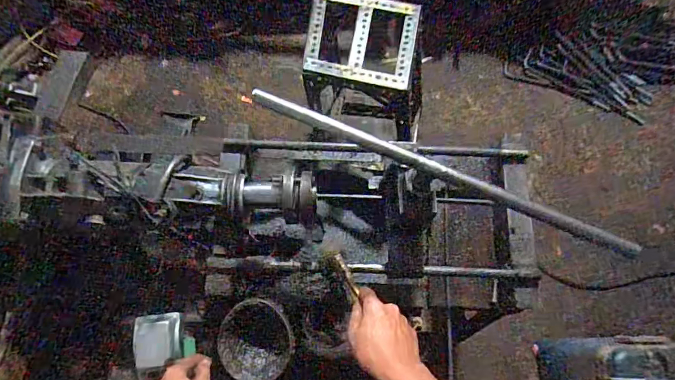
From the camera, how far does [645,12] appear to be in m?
1.493

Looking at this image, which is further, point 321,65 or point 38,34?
point 38,34

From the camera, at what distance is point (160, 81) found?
1.483 meters

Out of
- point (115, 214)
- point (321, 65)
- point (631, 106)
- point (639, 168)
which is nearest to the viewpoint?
point (115, 214)

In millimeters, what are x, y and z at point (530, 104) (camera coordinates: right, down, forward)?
(746, -329, 1569)

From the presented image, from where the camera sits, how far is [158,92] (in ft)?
4.815

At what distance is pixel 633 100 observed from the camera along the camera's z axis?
1.566 metres

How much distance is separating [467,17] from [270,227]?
3.931 feet

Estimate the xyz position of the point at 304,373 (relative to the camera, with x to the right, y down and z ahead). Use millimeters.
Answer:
(-49, 278, 616)

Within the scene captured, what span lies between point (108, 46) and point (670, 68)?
6.887 ft

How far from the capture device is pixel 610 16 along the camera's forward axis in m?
1.501

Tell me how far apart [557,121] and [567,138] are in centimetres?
9.6

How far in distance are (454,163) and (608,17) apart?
3.996 ft

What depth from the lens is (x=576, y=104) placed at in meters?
1.570

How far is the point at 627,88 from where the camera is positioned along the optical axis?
60.23 inches

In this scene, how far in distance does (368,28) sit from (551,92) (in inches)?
36.75

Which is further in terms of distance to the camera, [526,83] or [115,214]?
[526,83]

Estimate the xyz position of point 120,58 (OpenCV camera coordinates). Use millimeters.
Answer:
(-809, -489, 1511)

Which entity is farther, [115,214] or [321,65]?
[321,65]

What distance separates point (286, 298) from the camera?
0.644 meters

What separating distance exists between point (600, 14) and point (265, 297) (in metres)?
1.607

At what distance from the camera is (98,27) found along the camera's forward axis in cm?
157.4

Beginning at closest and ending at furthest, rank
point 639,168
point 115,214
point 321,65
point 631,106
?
point 115,214, point 321,65, point 639,168, point 631,106
